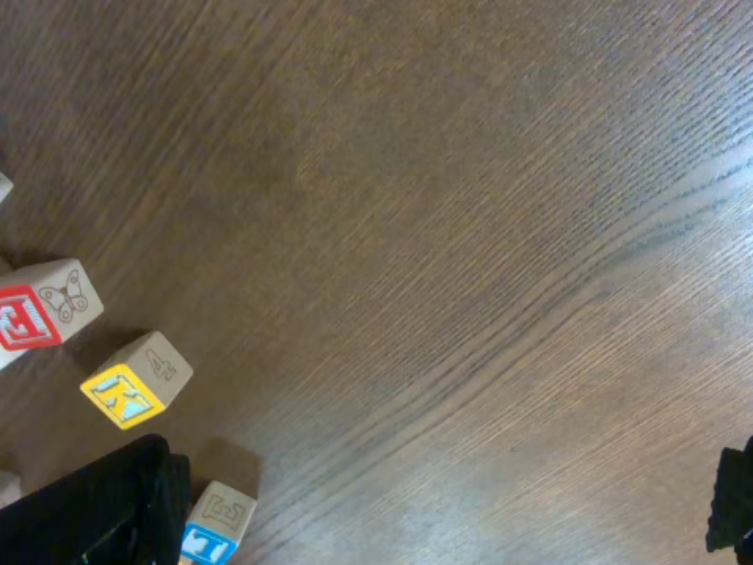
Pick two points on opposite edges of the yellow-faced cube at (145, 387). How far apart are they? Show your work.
Actual span ≈ 3.4 cm
Edge pixels: (114, 354), (164, 408)
Span in the image = √((164 - 114)² + (408 - 354)²) = 74 px
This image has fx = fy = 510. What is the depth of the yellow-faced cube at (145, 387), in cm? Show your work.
Depth = focal length × actual span / span in the image = 510 × 3.4 / 74 = 23.4 cm
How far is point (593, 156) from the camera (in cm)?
21.0
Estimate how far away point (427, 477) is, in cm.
29.3
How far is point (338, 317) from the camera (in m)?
0.25
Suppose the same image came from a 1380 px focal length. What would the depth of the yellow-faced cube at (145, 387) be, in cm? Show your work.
Depth = focal length × actual span / span in the image = 1380 × 3.4 / 74 = 63.4 cm
